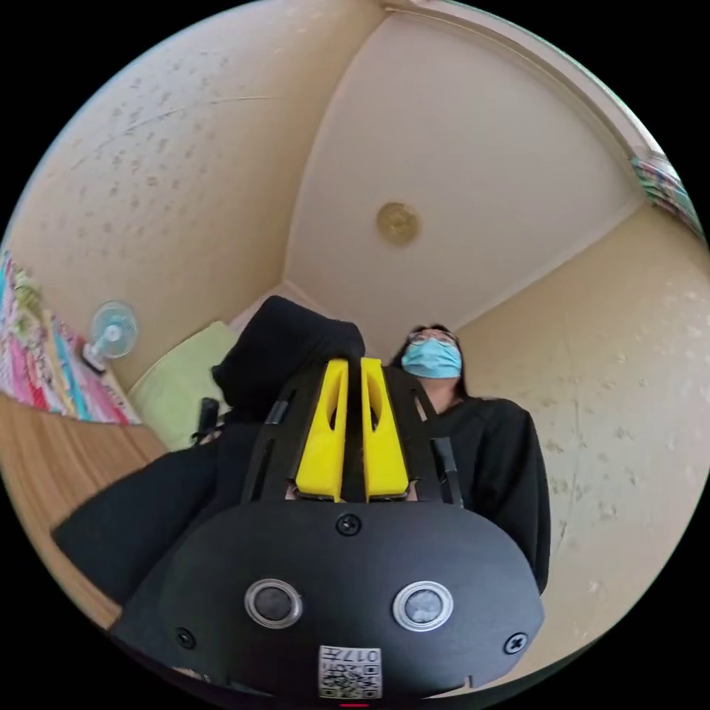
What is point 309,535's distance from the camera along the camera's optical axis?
0.043 metres

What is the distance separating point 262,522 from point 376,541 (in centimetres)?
3.2

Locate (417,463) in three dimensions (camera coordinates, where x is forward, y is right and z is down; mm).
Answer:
(68, 21, 36)

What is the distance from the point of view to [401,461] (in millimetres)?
70

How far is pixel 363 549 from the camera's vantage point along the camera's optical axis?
0.041 m

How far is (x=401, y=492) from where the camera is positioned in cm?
6.1

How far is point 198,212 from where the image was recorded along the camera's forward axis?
104.9 cm

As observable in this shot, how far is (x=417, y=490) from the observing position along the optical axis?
0.060 metres

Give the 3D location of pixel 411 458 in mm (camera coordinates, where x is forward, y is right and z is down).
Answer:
(70, 19, 35)

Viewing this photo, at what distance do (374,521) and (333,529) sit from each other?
0.45 inches

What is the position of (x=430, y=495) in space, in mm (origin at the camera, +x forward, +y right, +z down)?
(58, 24, 43)

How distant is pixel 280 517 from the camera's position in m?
0.047

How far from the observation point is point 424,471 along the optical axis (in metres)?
0.065

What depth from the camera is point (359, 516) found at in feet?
0.158
